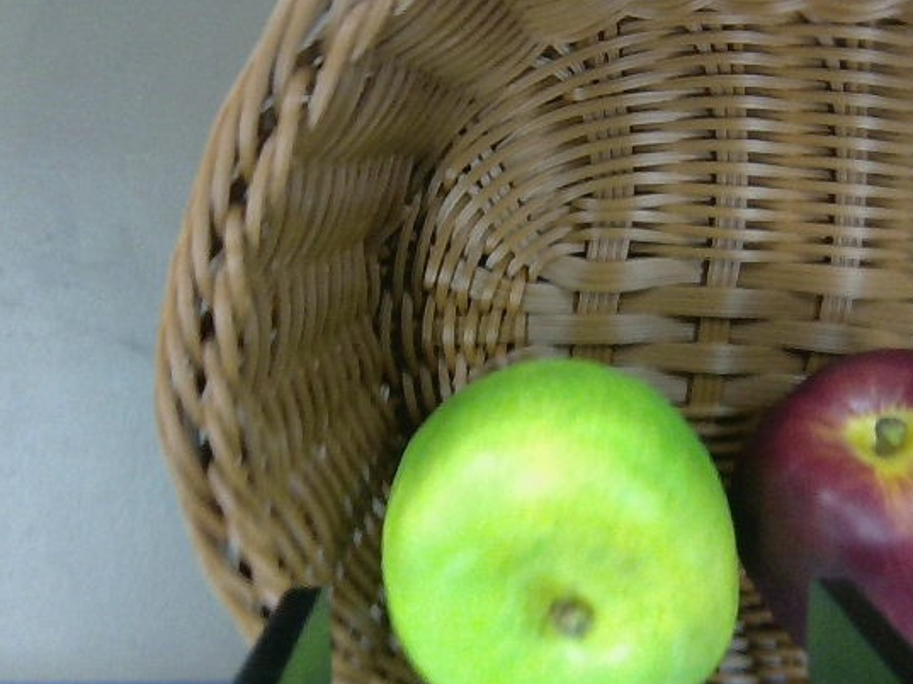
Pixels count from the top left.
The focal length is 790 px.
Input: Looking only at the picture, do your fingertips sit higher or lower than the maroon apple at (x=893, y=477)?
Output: The fingertips are lower in the picture.
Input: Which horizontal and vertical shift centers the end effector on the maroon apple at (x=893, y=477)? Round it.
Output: About 7 cm to the right and 2 cm up.
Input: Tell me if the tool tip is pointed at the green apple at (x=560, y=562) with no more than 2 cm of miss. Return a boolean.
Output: true
